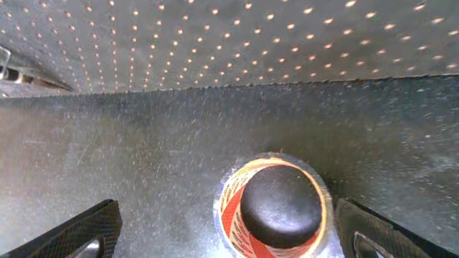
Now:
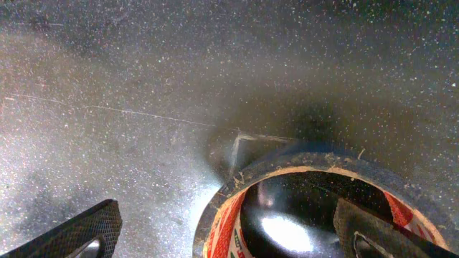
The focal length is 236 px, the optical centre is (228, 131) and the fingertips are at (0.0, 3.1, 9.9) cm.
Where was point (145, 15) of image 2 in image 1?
[185, 98]
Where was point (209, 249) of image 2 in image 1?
[221, 203]
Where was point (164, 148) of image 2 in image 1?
[195, 171]
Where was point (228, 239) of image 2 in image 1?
[234, 207]
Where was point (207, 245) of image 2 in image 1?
[220, 201]
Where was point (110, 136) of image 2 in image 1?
[161, 167]
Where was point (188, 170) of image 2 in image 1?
[209, 182]
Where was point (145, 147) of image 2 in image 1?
[183, 171]
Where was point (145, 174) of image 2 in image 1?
[183, 188]
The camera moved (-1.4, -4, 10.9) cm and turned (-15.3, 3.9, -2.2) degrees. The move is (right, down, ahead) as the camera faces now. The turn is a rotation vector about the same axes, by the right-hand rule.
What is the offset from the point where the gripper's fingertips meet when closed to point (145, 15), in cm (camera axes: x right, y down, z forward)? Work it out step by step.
In image 1: (185, 98)
Lens distortion: small
With the camera's turn undone = (185, 98) rotated by (15.3, -3.9, 2.2) degrees = (167, 26)
Parallax in x = 167 − 145 = 22 px
Pixels from centre = 167 − 228 = -61 px
Depth = (focal length × move right − pixels from centre × move ahead) / parallax = (236 × (-1.4) − (-61) × 10.9) / 22 = (-330.4 − (-664.9)) / 22 = 334.5 / 22 = 15.2 cm
Right of the camera = (x − centre x) × depth / focal length = (145 − 228) × 15.2 / 236 = -5.3 cm
Down from the camera = (y − centre y) × depth / focal length = (15 − 131) × 15.2 / 236 = -7.5 cm
Offset = (right, down, depth) − fingertips = (-5.3, -7.5, 15.2) − (0.0, 3.1, 9.9) = (-5.3, -10.6, 5.3) cm
Between the fingers? no
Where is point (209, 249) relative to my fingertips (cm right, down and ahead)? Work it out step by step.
In image 1: (221, 203)
Lens distortion: small
With the camera's turn undone = (221, 203) rotated by (15.3, -3.9, 2.2) degrees = (204, 137)
Parallax in y = 137 − 249 = -112 px
Pixels from centre = 137 − 131 = 6 px
Depth = (focal length × move down − pixels from centre × move ahead) / parallax = (236 × (-4) − 6 × 10.9) / (-112) = (-944 − 65.4) / (-112) = -1009.4 / (-112) = 9.0 cm
Right of the camera = (x − centre x) × depth / focal length = (209 − 228) × 9.0 / 236 = -0.7 cm
Down from the camera = (y − centre y) × depth / focal length = (249 − 131) × 9.0 / 236 = 4.5 cm
Offset = (right, down, depth) − fingertips = (-0.7, 4.5, 9.0) − (0.0, 3.1, 9.9) = (-0.7, 1.4, -0.9) cm
Between the fingers? yes
